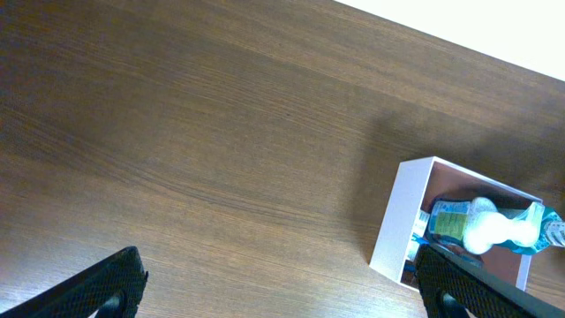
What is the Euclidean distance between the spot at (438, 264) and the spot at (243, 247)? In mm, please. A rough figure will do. 409
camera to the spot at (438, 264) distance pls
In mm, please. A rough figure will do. 83
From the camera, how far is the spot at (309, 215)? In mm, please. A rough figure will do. 481
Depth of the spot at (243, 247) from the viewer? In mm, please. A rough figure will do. 461
